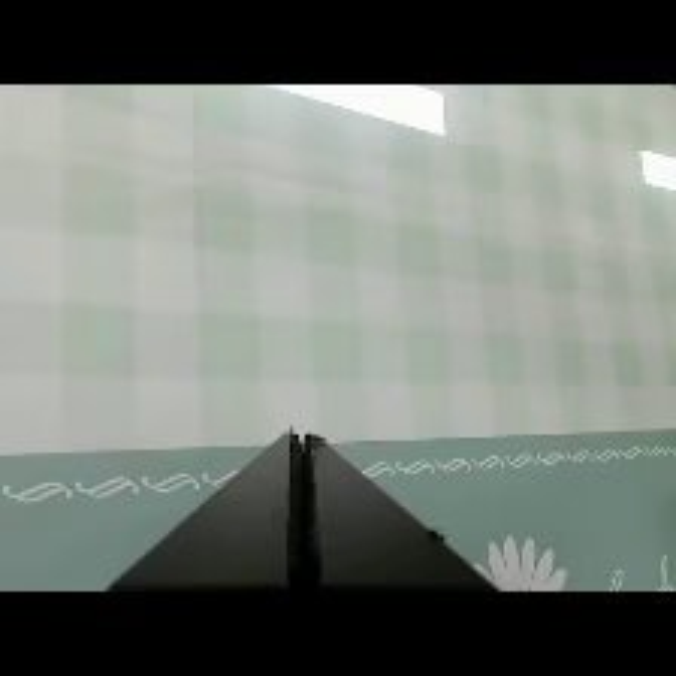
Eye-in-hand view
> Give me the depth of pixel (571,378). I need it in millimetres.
588
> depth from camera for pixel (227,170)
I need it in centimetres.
44.8
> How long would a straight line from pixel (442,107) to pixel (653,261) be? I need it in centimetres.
27.1
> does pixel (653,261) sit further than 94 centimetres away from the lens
No
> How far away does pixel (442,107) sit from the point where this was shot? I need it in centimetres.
56.5
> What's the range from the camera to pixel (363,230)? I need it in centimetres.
49.8
